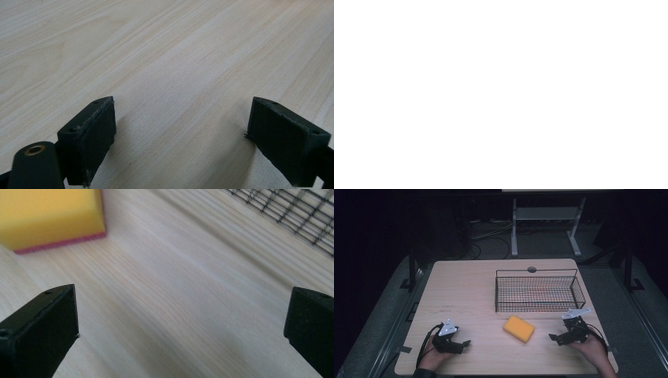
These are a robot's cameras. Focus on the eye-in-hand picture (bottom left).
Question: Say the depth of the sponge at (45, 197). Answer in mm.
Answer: Estimated at 135 millimeters.

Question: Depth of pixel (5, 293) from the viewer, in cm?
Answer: Pixel (5, 293) sits about 14.6 centimeters away.

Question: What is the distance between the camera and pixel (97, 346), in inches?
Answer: Approximately 5.3 inches.

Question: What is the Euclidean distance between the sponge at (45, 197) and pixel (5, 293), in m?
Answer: ~0.071 meters

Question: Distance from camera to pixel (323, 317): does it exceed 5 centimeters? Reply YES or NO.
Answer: YES

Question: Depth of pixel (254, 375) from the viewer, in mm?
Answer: 127 millimeters or so.

